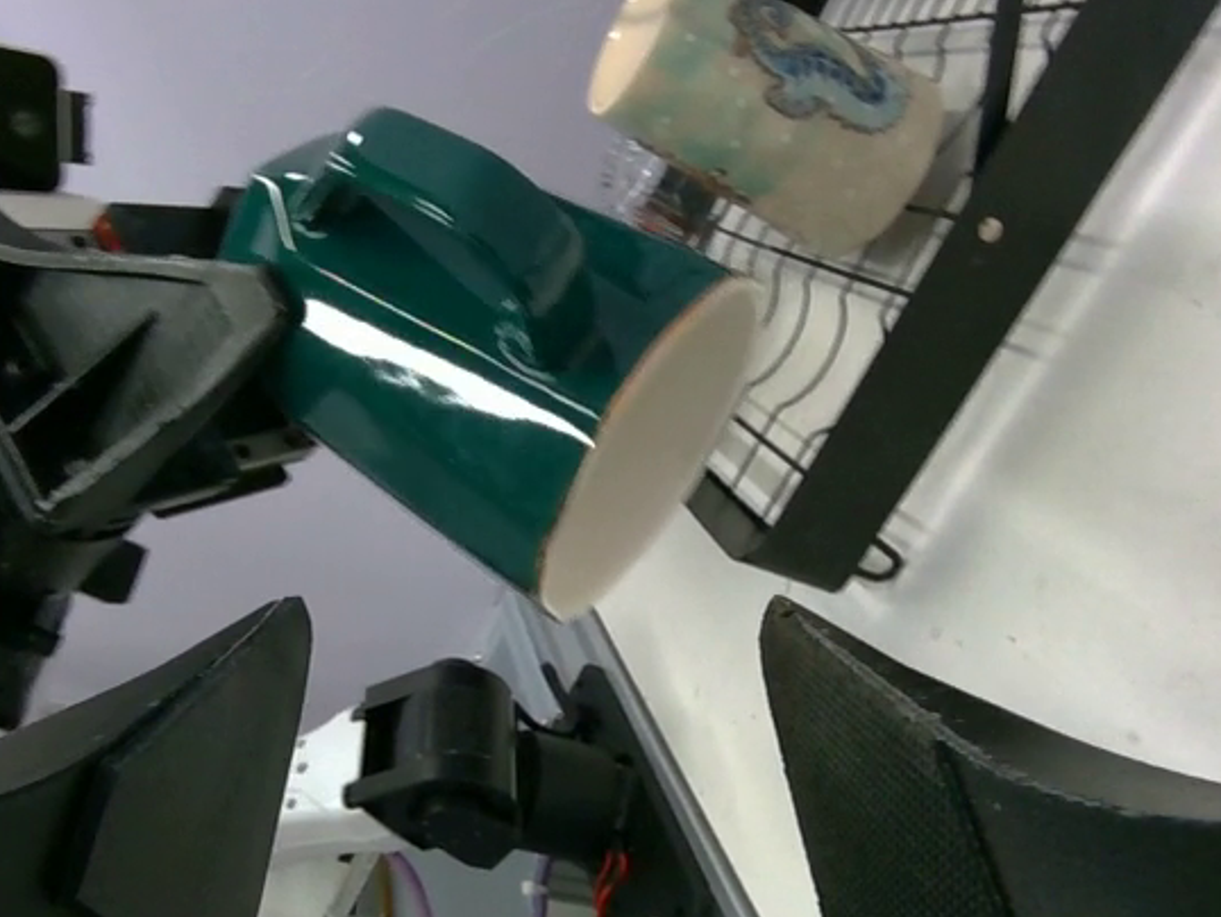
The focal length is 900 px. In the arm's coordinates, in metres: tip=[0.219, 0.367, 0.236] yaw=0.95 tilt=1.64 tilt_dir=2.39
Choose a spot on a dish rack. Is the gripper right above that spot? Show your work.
Dish rack: pixel (915, 332)
Spot straight below the gripper: right of the picture
Offset right in the picture ≈ 0.015 m (as if seen from straight overhead; perspective puts the point's pixel left of the landing spot)
Offset up in the picture ≈ 0.182 m
Picture right, in the arm's axes = (cos(yaw), sin(yaw)) = (cos(0.95), sin(0.95)) = (0.582, 0.813)
Picture up, in the arm's axes = (-sin(yaw), cos(yaw)) = (-0.813, 0.582)
Move = offset right * picture right + offset up * picture up = 0.015 * (0.582, 0.813) + 0.182 * (-0.813, 0.582) = (-0.139, 0.118) m
Target = tip + move = (0.219, 0.367) + (-0.139, 0.118) = (0.080, 0.485) m
Distance to move = sqrt((-0.139)^2 + 0.118^2) = 0.182 m
Lined up (within 0.02 m)? 0.182 >= 0.02, so no
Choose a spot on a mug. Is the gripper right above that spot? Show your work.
Mug: pixel (809, 128)
Spot straight below the gripper: right of the picture
Offset right in the picture ≈ 0.037 m (as if seen from straight overhead; perspective puts the point's pixel left of the landing spot)
Offset up in the picture ≈ 0.288 m
Picture right, in the arm's axes = (cos(yaw), sin(yaw)) = (cos(0.95), sin(0.95)) = (0.582, 0.813)
Picture up, in the arm's axes = (-sin(yaw), cos(yaw)) = (-0.813, 0.582)
Move = offset right * picture right + offset up * picture up = 0.037 * (0.582, 0.813) + 0.288 * (-0.813, 0.582) = (-0.213, 0.198) m
Target = tip + move = (0.219, 0.367) + (-0.213, 0.198) = (0.006, 0.565) m
Distance to move = sqrt((-0.213)^2 + 0.198^2) = 0.291 m
Lined up (within 0.02 m)? 0.291 >= 0.02, so no
